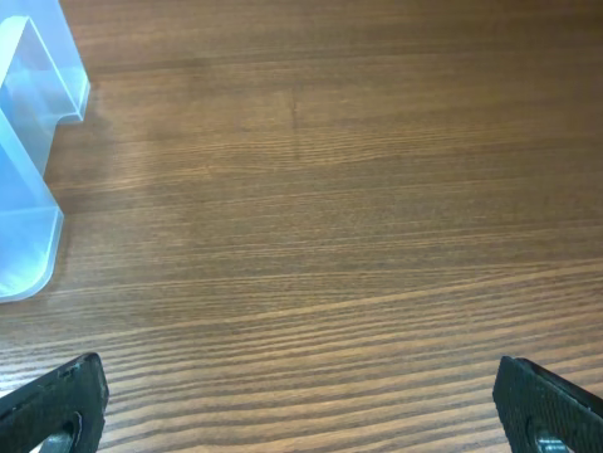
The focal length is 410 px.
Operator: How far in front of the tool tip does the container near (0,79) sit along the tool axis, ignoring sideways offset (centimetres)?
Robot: 17.5 cm more.
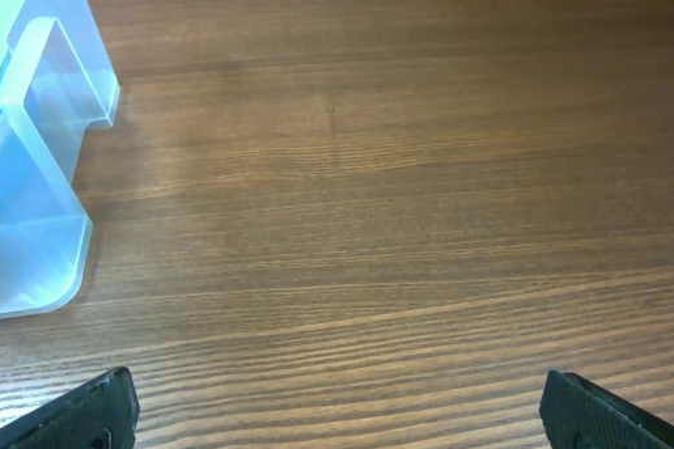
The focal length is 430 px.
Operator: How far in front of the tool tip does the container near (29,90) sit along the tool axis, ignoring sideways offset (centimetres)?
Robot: 18.0 cm more.
